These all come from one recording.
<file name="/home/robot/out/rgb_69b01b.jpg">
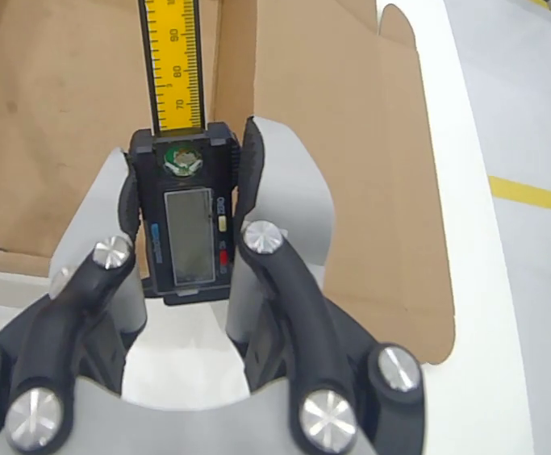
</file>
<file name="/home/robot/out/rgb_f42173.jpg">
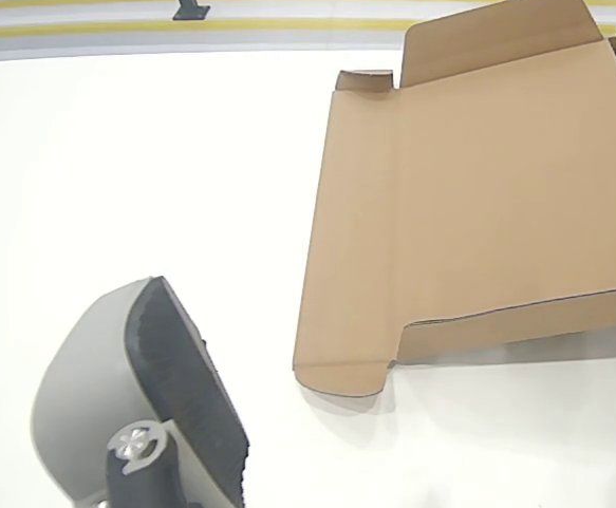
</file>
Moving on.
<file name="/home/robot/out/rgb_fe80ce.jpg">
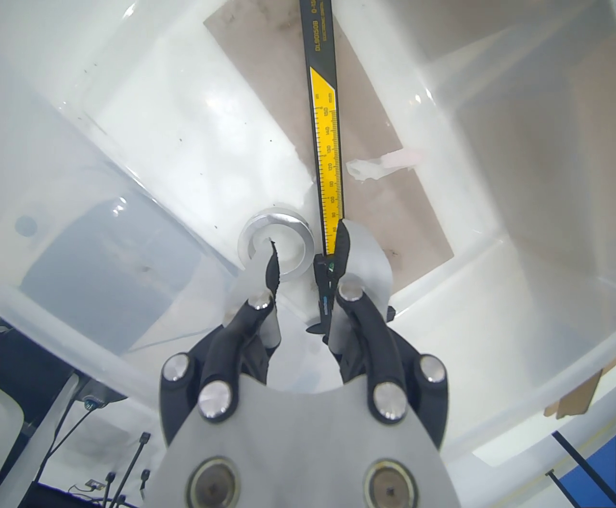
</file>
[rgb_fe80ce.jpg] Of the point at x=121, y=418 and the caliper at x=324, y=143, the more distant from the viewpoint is the point at x=121, y=418.
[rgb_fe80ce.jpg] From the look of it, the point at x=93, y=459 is 48.0 inches from the camera.
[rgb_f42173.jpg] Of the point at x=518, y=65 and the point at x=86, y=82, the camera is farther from the point at x=86, y=82.
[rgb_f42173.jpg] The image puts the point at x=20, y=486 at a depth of 12.7 inches.
